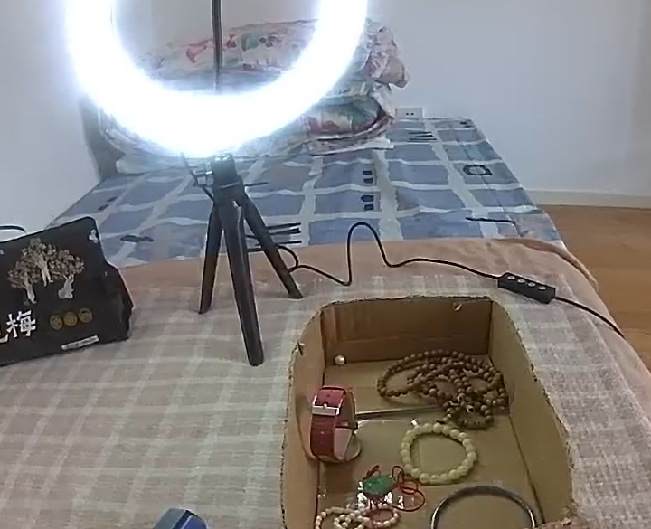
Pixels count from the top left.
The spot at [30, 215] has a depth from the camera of 1.070 m.
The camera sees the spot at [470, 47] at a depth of 1.640 m.
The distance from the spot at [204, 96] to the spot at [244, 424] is 0.295 m.
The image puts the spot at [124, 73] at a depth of 0.466 m.
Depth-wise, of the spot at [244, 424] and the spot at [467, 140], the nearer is the spot at [244, 424].
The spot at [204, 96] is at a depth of 0.495 m.
